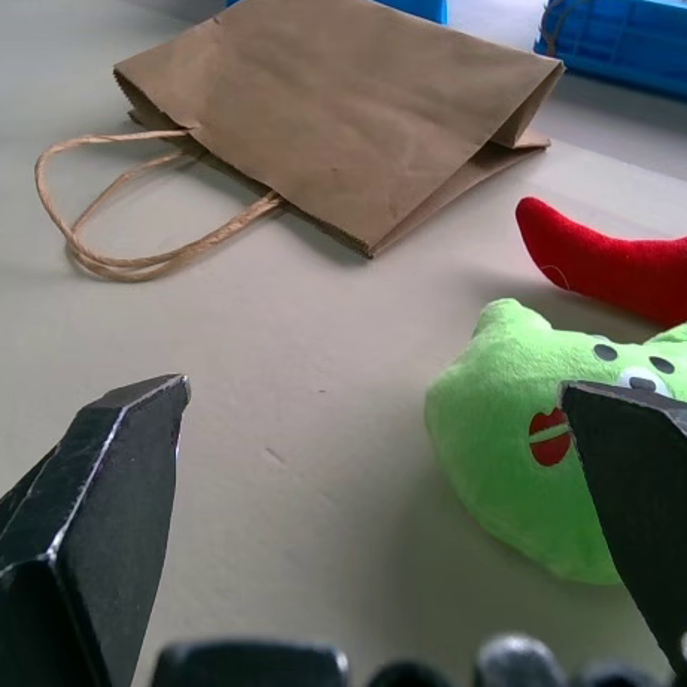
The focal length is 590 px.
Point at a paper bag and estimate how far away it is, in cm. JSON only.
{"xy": [368, 112], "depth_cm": 31.4}
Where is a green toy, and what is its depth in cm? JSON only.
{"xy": [496, 425], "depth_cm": 16.0}
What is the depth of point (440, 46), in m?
0.33
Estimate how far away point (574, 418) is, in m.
0.10
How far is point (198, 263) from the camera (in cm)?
27.4
